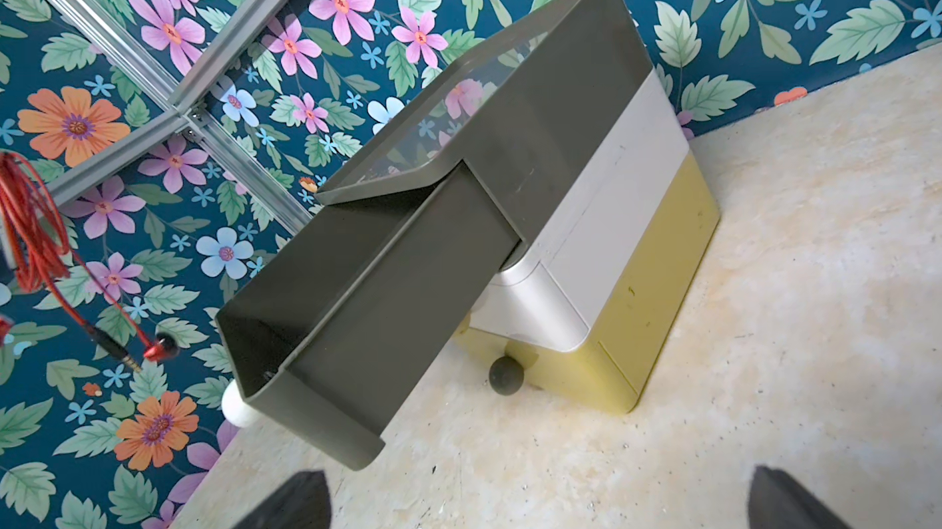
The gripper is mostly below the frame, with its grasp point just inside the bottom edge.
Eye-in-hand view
How far forward of the tool tip is the yellow bottom tier at x=596, y=373, along the tool axis?
Answer: Estimated 16.4cm.
For the next grasp on the yellow bottom tier at x=596, y=373, shift left or shift right?
Answer: Pretty sure it's right.
